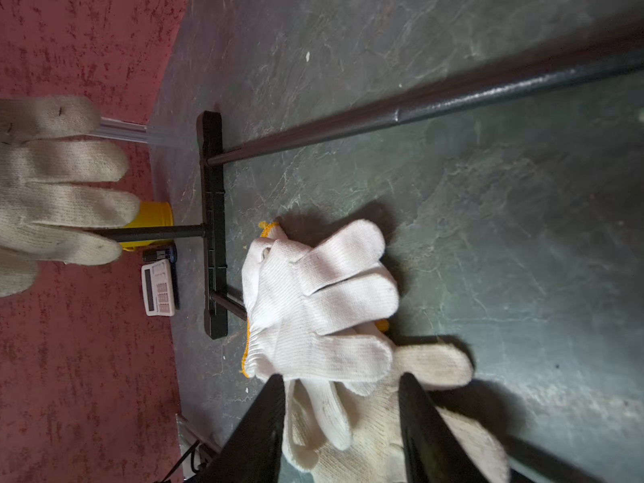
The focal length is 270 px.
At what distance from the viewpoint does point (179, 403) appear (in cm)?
74.8

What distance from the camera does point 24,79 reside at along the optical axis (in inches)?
23.38

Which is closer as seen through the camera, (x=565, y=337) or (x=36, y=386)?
(x=565, y=337)

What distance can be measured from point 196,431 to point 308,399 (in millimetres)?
554

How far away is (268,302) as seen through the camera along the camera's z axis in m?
0.240

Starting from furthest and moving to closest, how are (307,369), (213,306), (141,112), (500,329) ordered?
(141,112)
(213,306)
(307,369)
(500,329)

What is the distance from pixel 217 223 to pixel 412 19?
0.339 meters

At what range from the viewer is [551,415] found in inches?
5.12

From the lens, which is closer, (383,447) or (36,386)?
(383,447)

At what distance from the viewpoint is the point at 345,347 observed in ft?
0.603

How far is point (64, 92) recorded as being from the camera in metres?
0.646

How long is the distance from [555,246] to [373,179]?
0.386 feet

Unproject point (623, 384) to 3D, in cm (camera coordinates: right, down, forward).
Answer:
(13.1, 5.8, 11.0)

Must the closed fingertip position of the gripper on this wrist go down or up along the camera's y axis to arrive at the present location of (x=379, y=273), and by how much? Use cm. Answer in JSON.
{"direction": "up", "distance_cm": 2.8}

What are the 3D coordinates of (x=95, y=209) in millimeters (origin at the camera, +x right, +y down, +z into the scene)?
(-151, -20, 191)

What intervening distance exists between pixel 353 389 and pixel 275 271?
0.339ft

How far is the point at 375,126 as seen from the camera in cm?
18.3

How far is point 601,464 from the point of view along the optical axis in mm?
117

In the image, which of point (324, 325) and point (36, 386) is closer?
point (324, 325)

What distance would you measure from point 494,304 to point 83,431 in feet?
2.814

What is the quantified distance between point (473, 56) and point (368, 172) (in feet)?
0.298

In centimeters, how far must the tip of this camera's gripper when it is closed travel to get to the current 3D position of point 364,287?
9.9

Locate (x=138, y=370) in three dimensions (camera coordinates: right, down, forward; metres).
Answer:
(-0.452, 0.297, 0.710)

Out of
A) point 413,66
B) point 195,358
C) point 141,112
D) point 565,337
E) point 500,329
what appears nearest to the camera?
point 565,337

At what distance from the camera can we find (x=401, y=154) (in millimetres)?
183

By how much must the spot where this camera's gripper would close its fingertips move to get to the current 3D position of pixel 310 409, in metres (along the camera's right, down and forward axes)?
(-0.015, 0.066, 0.106)

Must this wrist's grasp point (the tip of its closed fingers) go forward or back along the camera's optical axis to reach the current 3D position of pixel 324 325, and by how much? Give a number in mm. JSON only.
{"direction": "forward", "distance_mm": 101}
